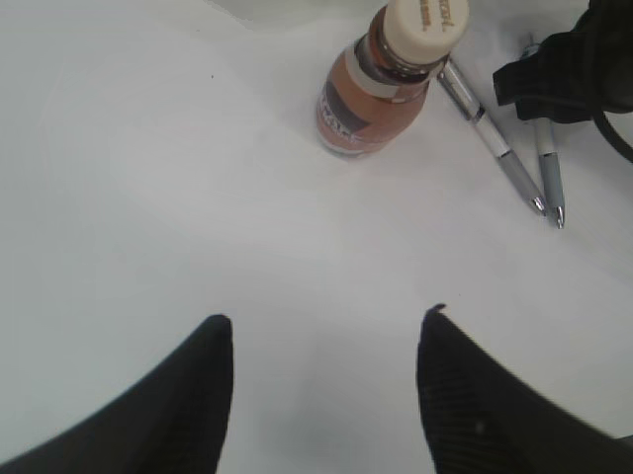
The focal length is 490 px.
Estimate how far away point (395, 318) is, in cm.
35.3
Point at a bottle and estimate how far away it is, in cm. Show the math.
Position in the image: (372, 98)
Edge pixels: (348, 47), (427, 90)
Size in pixels = sqrt((427 - 348)**2 + (90 - 47)**2) = 90 px
Real size ~ 4.6 cm
Distance from the camera = focal length * real size / size in pixels = 490 * 4.6 / 90 = 25.0 cm
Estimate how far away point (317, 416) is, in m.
0.344
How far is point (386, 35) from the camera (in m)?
0.205
